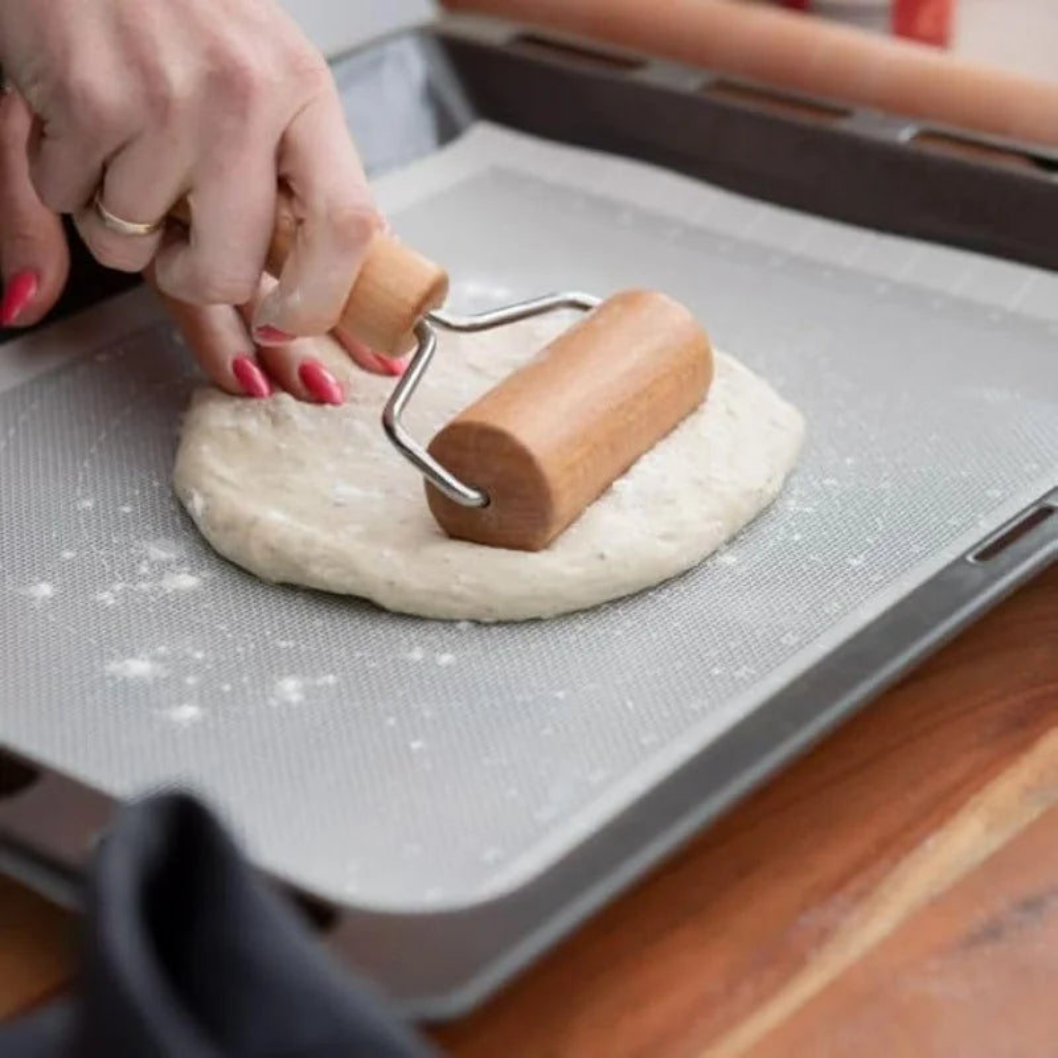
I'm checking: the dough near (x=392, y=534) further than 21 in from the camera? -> Yes.
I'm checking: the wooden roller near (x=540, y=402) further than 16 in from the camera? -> Yes.
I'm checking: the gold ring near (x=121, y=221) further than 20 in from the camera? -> Yes.
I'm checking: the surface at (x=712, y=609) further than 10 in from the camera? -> Yes.
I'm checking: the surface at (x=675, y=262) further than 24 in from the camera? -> Yes.
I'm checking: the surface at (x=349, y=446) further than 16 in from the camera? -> Yes.
